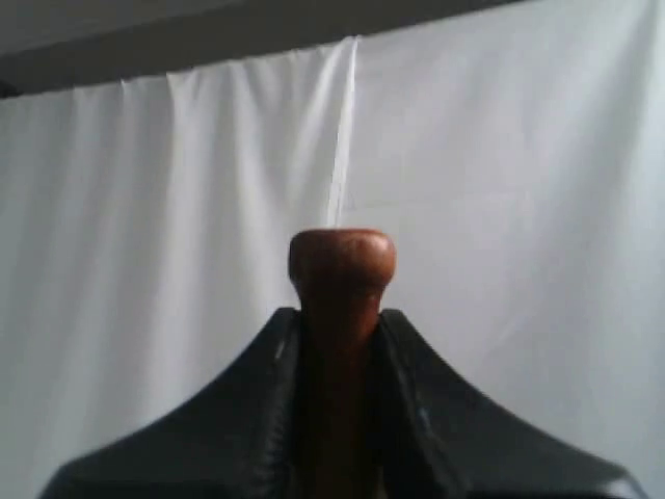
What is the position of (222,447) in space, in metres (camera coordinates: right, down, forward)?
(-0.013, 0.026, 0.061)

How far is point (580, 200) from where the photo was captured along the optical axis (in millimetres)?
654

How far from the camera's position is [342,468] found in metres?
0.101

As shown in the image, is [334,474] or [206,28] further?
[206,28]

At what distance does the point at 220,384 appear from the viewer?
8.1 centimetres

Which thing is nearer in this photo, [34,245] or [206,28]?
[34,245]

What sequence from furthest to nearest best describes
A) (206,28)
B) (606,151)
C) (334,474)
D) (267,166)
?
(206,28), (267,166), (606,151), (334,474)

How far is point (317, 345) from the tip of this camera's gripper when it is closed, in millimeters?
27

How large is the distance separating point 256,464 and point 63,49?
4.691ft

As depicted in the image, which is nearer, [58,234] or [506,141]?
[506,141]

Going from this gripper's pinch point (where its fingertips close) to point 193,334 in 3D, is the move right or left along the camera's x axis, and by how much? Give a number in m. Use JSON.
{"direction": "left", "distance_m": 0.198}

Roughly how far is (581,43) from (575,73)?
4.8 centimetres

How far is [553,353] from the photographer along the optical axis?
0.613 m

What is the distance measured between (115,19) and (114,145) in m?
0.502

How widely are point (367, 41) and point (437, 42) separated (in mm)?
112

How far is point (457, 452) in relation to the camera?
60 mm

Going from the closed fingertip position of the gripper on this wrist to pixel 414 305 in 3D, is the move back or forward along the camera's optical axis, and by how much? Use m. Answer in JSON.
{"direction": "forward", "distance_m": 0.560}

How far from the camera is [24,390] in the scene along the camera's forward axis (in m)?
0.784

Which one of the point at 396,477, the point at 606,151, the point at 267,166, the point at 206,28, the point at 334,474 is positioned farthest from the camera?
the point at 206,28

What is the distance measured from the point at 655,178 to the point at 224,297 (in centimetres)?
58.2

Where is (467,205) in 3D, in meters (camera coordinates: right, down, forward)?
(0.184, -0.032, 0.695)

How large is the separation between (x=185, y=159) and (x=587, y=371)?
0.639 meters

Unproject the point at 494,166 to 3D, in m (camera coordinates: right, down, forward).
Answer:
(0.221, -0.085, 0.699)

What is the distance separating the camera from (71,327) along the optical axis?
2.587 feet

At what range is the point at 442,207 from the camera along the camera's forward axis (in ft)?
2.312

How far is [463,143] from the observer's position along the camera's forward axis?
721 millimetres

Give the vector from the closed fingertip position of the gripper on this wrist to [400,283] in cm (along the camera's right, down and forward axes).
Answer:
(9.2, 4.0, 57.3)
